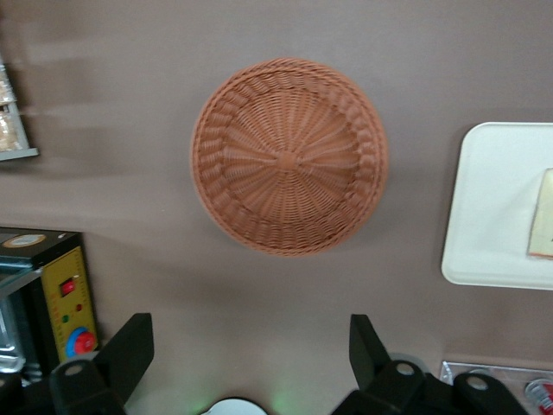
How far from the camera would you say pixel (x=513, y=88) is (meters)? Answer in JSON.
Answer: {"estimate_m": 0.477}
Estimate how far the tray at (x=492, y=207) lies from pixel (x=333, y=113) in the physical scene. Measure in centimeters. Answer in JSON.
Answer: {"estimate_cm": 29.4}
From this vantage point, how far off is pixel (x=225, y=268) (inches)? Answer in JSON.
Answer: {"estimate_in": 24.6}
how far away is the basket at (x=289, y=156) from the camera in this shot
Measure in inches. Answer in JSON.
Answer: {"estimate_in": 20.9}
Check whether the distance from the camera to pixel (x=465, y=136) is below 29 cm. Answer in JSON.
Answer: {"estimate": false}
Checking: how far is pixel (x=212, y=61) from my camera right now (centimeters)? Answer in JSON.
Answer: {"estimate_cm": 52.0}
